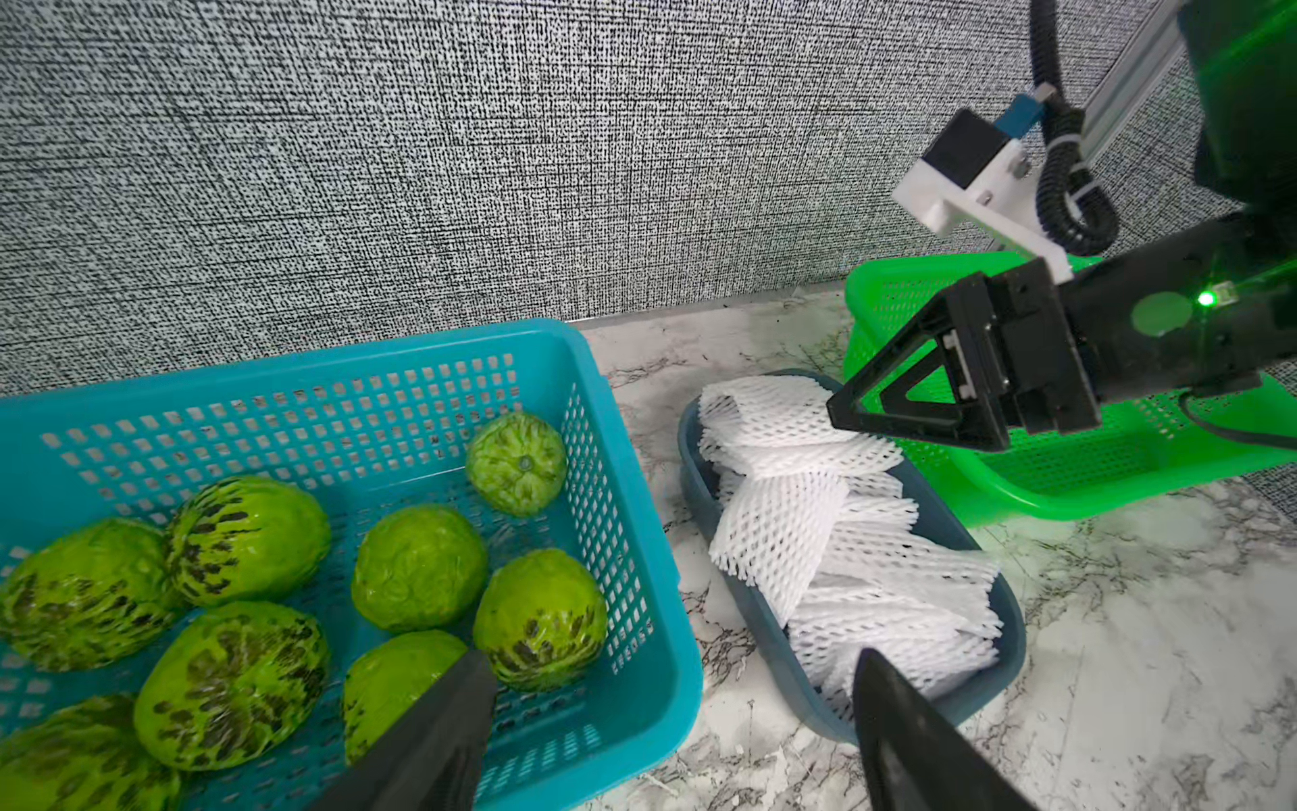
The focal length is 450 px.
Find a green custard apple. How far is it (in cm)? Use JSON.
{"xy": [232, 691], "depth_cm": 21.0}
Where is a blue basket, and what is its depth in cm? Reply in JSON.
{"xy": [358, 424], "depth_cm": 30.8}
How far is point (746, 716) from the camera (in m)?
0.29
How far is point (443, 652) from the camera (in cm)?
23.0
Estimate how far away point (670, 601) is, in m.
0.22
